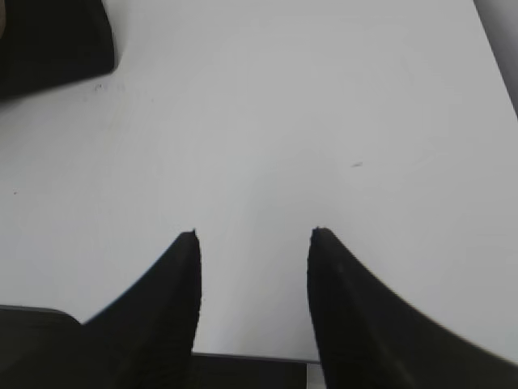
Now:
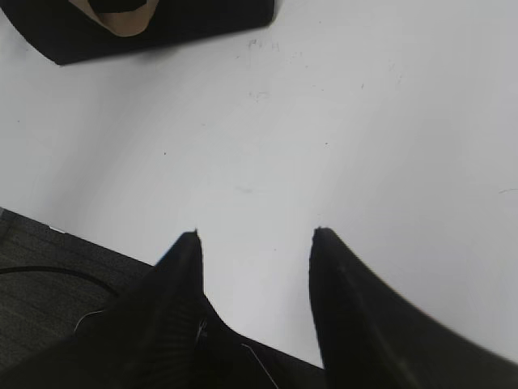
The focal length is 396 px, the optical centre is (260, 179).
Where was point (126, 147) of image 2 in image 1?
out of view
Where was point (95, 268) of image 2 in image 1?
out of view
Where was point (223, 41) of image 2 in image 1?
[69, 89]
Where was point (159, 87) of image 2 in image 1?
[2, 138]
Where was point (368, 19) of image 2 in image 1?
[201, 58]
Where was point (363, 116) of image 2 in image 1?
[210, 132]
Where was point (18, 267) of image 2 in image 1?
out of view
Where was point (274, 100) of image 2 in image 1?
[127, 131]
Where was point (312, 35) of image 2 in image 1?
[155, 75]
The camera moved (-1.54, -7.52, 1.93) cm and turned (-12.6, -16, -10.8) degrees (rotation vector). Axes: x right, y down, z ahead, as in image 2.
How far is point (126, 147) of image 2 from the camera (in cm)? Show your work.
In image 1: out of view, so can't triangulate
Estimated depth ≈ 39.1 cm
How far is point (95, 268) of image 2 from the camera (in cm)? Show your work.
In image 1: out of view, so can't triangulate
Estimated depth ≈ 114.9 cm
